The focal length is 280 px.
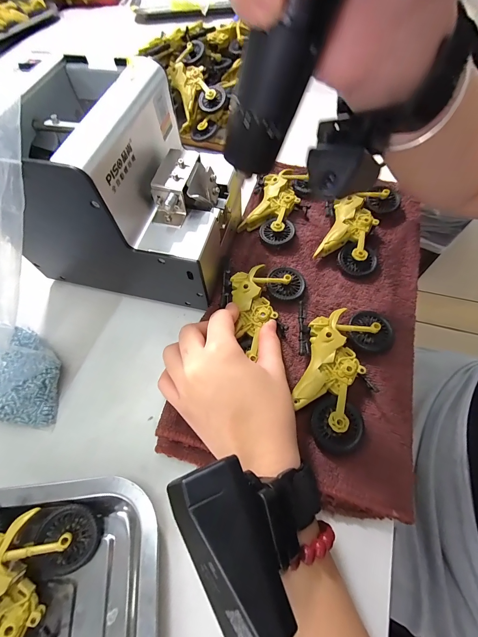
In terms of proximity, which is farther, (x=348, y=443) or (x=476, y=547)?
(x=476, y=547)

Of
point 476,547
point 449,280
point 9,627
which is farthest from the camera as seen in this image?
point 449,280

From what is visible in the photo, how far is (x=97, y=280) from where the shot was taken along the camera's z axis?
0.898 ft

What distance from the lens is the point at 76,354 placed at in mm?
256

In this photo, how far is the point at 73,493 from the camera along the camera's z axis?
0.632 ft

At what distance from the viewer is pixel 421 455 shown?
321mm

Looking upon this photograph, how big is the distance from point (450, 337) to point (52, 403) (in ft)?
3.97

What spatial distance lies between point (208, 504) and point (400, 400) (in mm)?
178

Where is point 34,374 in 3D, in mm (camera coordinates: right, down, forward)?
(-171, 47, 231)

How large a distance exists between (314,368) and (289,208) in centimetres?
18.3

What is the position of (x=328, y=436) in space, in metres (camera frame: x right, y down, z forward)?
(0.066, 0.087, 0.209)

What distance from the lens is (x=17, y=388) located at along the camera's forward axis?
0.22 meters

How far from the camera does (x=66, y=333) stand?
267mm

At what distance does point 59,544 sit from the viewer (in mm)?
175

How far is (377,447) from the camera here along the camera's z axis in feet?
0.69

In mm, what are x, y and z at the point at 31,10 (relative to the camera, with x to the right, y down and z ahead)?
(-439, -649, 588)

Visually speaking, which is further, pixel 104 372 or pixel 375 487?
pixel 104 372

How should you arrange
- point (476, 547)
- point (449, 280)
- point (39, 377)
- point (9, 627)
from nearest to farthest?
point (9, 627)
point (39, 377)
point (476, 547)
point (449, 280)

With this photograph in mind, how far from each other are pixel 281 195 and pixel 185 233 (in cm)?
15.1

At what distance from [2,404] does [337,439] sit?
26.0 cm

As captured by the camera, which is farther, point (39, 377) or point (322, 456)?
point (39, 377)

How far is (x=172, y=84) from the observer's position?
0.38 metres

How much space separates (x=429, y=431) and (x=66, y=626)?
1.215ft
